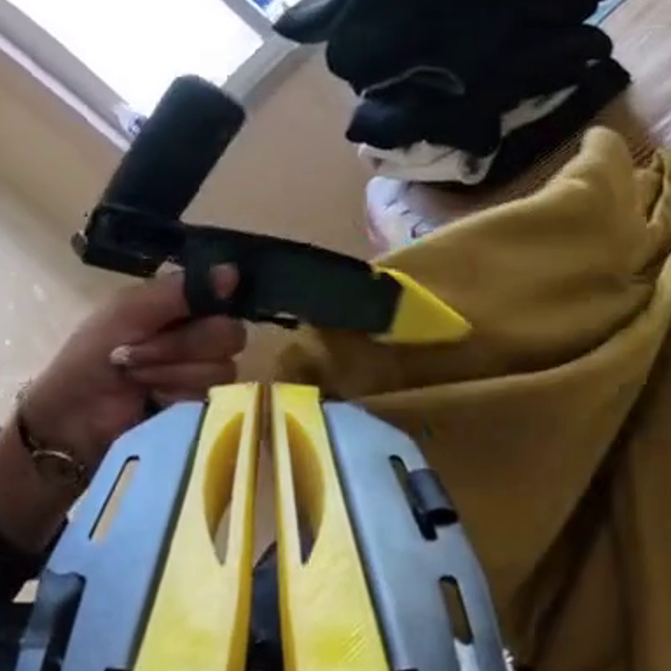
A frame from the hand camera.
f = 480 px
<question>Point (547, 102) further away than point (401, 584)?</question>
<answer>yes</answer>
<question>Distance from point (166, 448) to point (530, 67), in millimeters? Just the number.</question>
<answer>621</answer>
<question>Could you estimate how far point (502, 46) is from the camera, in millimeters? Just the number.</question>
<answer>512</answer>
<question>Which of point (533, 67) and point (166, 448) is the camera farther from?</question>
<answer>point (533, 67)</answer>
<question>Please tell me the depth of point (530, 67) as seen from the camera. (Unit: millimeters) Just the number.</question>
<answer>529</answer>
